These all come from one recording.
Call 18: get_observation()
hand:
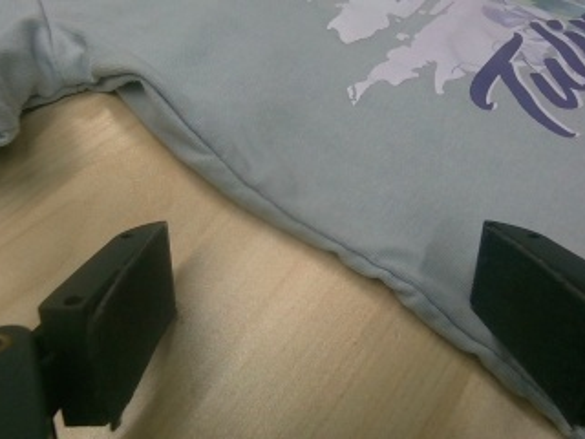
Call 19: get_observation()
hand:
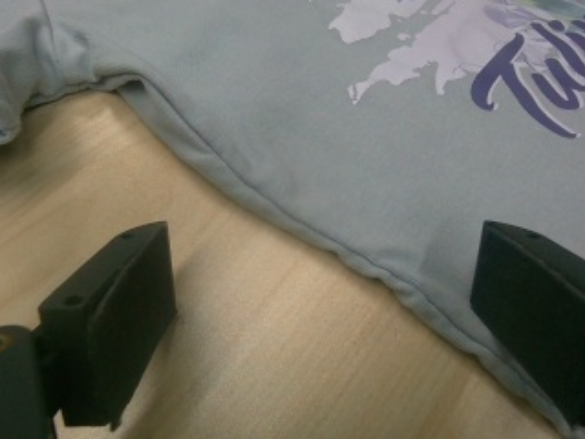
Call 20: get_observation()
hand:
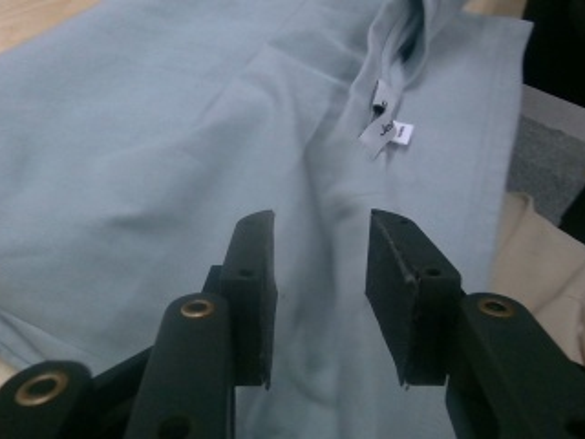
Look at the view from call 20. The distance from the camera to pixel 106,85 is 18.6 cm.
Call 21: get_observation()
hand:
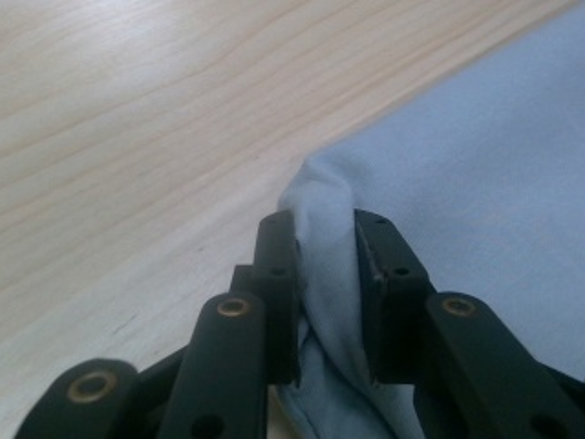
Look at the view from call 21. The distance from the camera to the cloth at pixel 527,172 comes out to 13.5 cm.
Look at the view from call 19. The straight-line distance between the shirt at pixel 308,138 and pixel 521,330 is 7.9 cm.
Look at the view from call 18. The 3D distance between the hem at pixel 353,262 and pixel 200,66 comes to 8.8 cm.
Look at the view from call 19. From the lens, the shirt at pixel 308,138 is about 12.6 cm away.
